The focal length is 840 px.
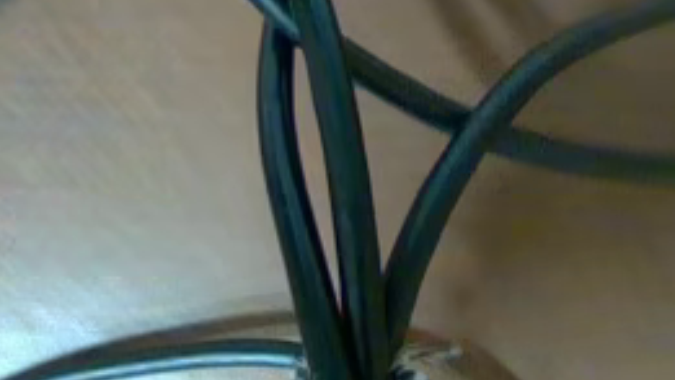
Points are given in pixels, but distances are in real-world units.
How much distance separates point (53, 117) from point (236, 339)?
0.052 metres

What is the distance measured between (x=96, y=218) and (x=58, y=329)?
2.1 cm

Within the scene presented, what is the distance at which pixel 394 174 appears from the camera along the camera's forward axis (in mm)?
146

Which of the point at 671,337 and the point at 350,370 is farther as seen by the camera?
the point at 671,337

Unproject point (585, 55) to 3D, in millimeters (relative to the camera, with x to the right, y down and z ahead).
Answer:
(43, -23, 145)

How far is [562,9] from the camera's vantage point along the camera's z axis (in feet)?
0.477

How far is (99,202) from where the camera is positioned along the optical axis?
151 mm

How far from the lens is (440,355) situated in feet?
0.473

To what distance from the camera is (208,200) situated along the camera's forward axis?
0.149 meters

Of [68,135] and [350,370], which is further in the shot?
[68,135]

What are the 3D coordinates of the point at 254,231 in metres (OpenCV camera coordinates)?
(-0.015, 0.007, 0.149)

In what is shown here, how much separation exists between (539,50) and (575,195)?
26 millimetres

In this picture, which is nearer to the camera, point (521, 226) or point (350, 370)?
point (350, 370)

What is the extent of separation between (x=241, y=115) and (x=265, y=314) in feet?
0.116

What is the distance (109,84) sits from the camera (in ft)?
0.494

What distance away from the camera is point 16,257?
151mm

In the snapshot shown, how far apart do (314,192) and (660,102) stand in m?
0.062

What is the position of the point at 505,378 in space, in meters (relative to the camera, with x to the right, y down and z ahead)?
(0.029, 0.032, 0.145)

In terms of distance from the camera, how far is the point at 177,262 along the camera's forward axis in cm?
14.9

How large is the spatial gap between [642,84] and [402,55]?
42 mm

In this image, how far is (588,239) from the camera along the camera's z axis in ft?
0.475
